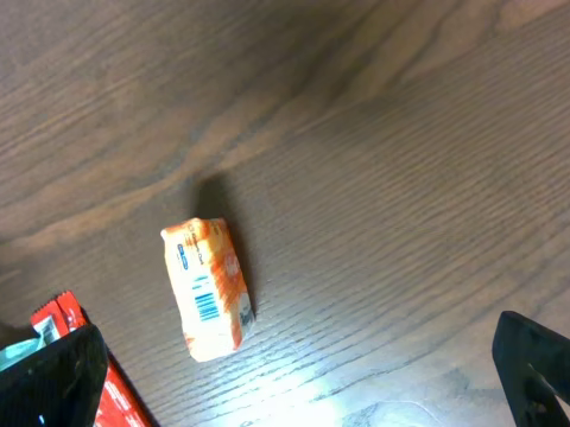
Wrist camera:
Q: tool tip to the small orange tissue pack at pixel (208, 285), distance please
Say it as you would aloud.
A: five inches
Q: How far is the red packet at pixel (58, 318) beyond where the jaws currently end, along the gripper axis? Say it as you would aloud.
A: five inches
Q: If you want to line up with the red packet at pixel (58, 318), is it a left or a right move?
A: left
